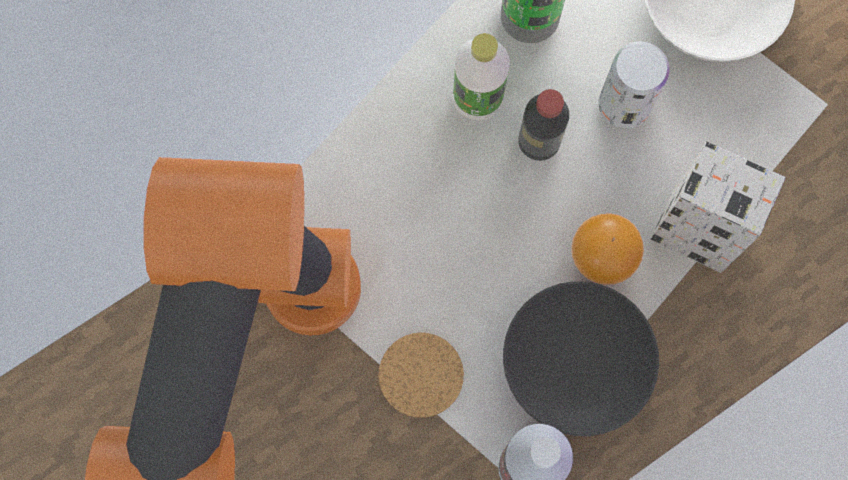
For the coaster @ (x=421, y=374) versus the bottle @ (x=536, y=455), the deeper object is the coaster.
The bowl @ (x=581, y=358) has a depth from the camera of 1.45 m.
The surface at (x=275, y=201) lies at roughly 0.80 m from the camera.
